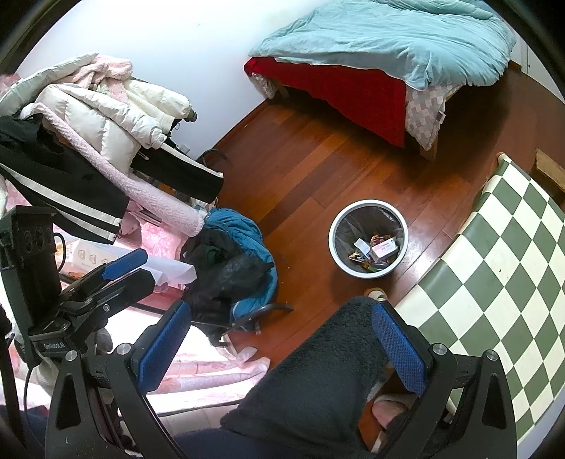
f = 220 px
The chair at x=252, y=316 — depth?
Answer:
0.818 m
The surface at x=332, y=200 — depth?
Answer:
1.031 m
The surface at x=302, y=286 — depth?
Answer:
0.938 m
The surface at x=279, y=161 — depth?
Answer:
1.315 m
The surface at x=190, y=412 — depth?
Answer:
0.397 m
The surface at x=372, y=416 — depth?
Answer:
0.575 m
